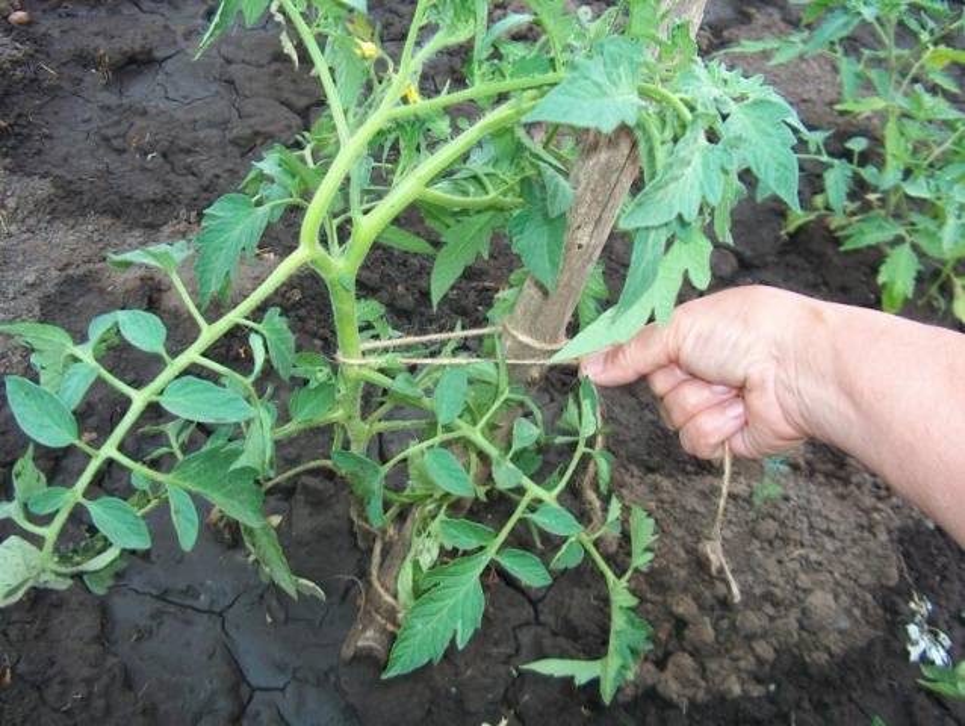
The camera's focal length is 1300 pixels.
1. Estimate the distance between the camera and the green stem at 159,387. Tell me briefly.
544 mm.
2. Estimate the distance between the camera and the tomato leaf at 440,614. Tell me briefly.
580 mm.
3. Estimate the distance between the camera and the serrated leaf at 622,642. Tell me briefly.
653 mm.
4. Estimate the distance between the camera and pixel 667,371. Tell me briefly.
704 mm.
